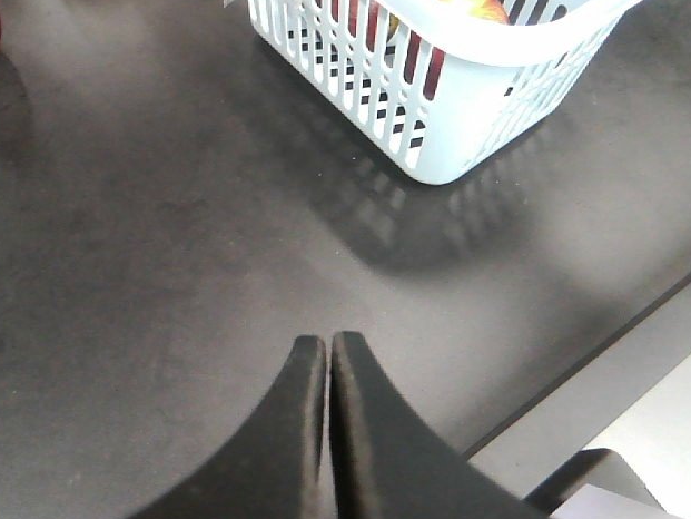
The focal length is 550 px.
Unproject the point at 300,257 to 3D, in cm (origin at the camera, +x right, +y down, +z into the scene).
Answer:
(-2.9, -0.1, 35.7)

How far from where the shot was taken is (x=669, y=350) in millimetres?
323

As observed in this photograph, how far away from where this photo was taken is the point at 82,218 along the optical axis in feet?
1.167

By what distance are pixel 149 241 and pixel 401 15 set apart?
208mm

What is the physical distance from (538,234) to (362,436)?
1.087 feet

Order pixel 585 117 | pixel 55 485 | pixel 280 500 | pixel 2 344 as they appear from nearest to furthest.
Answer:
pixel 280 500, pixel 55 485, pixel 2 344, pixel 585 117

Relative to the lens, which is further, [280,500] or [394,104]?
[394,104]

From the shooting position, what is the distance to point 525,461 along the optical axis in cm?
28.7

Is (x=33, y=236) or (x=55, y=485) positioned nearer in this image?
(x=55, y=485)

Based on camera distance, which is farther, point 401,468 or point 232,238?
point 232,238

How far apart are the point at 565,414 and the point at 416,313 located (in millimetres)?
98

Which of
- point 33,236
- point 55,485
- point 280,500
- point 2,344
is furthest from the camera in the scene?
point 33,236

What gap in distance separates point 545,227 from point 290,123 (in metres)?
0.200

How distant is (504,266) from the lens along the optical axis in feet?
1.199

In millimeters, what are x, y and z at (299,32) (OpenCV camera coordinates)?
(-33, -163, 385)

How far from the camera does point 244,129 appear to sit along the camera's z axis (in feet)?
1.322

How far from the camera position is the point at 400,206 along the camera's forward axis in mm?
382

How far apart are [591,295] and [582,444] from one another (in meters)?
0.106

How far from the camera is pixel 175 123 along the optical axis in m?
0.400

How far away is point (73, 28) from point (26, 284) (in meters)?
0.235

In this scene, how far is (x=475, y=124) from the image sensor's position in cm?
32.8

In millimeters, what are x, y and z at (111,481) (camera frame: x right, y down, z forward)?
(-121, 115, 285)

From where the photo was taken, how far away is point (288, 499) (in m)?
0.062
